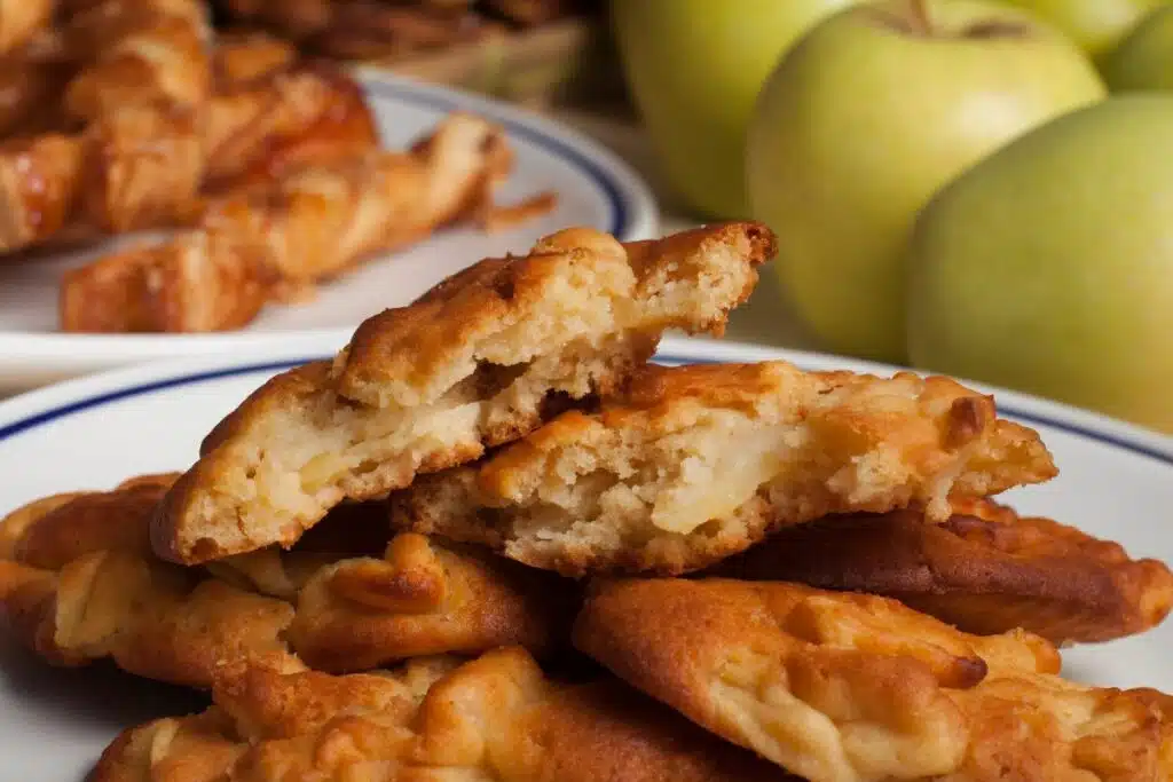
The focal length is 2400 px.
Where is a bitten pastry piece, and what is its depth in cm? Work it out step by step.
Position in the image: (722, 465)
Endpoints: (393, 511), (1031, 432)
Apparent size = sqrt((1031 - 393)^2 + (511 - 432)^2) = 643 px
Actual size: about 7.7 cm
Depth = focal length * actual size / apparent size = 2400 * 7.7 / 643 = 28.7 cm
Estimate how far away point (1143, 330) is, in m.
0.37
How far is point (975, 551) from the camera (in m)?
0.29
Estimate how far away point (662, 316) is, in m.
0.29
